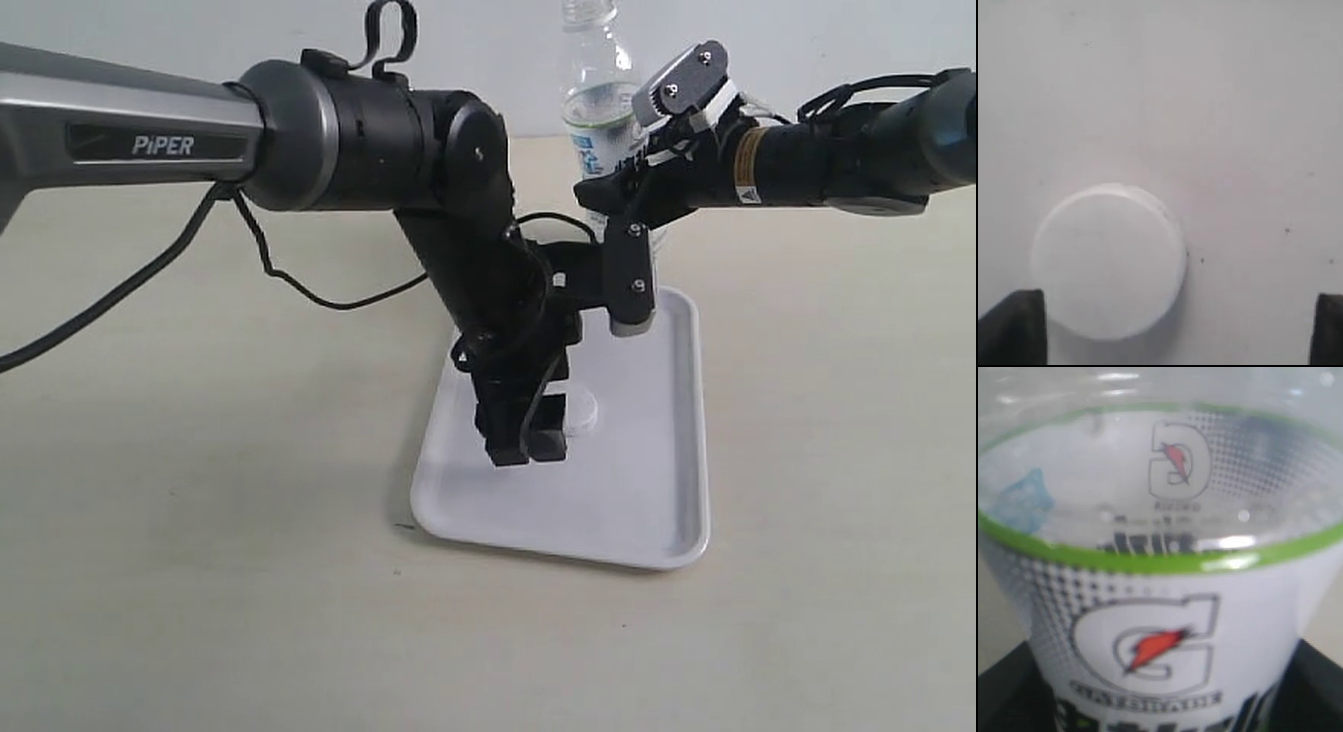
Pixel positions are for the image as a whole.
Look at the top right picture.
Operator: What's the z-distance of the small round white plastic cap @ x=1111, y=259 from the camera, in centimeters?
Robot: 15 cm
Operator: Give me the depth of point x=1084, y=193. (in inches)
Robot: 6 in
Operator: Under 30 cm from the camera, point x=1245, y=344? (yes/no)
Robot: yes
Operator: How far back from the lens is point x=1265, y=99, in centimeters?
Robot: 16 cm
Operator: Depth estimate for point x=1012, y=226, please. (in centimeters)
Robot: 17 cm
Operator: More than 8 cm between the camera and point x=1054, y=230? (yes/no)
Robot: yes
